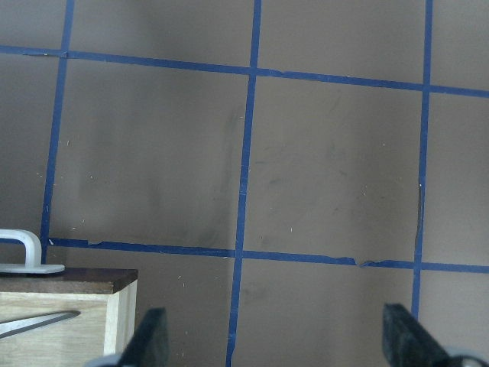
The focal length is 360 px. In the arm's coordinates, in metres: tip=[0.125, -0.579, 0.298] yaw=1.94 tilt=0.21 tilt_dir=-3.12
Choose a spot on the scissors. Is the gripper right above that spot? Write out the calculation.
Scissors: pixel (11, 328)
Going straight down, the gripper lands at: (241, 252)
Error right in the image ≈ -0.218 m
Error up in the image ≈ -0.052 m
Image right, in the arm's axes = (cos(yaw), sin(yaw)) = (cos(1.94), sin(1.94)) = (-0.361, 0.933)
Image up, in the arm's axes = (-sin(yaw), cos(yaw)) = (-0.933, -0.361)
Move = error right × image right + error up × image up = -0.218 × (-0.361, 0.933) + (-0.052) × (-0.933, -0.361) = (0.127, -0.185) m
Goal = tip + move = (0.125, -0.579) + (0.127, -0.185) = (0.252, -0.764) m
Length of the move = √(0.127² + (-0.185)²) = 0.224 m
Lined up (within 0.02 m)? 0.224 ≥ 0.02, so no
